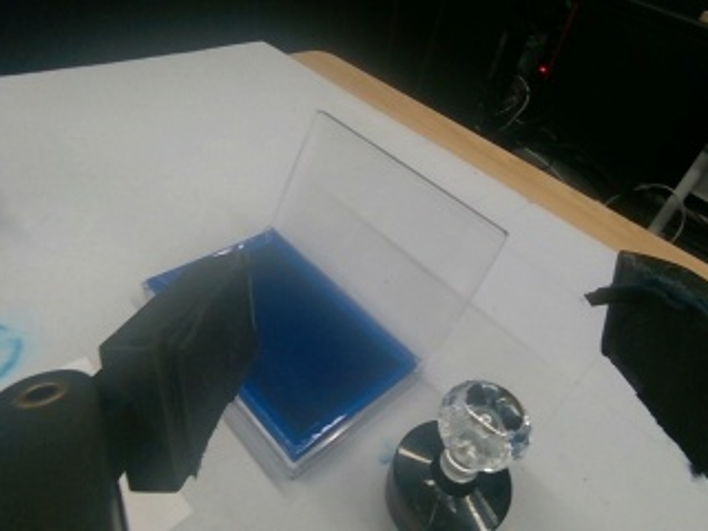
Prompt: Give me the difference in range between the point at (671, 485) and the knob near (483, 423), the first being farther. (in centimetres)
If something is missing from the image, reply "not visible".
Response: 6.9 centimetres

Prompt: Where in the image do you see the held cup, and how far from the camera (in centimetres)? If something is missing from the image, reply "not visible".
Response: not visible

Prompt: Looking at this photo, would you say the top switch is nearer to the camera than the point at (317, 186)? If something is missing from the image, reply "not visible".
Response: not visible

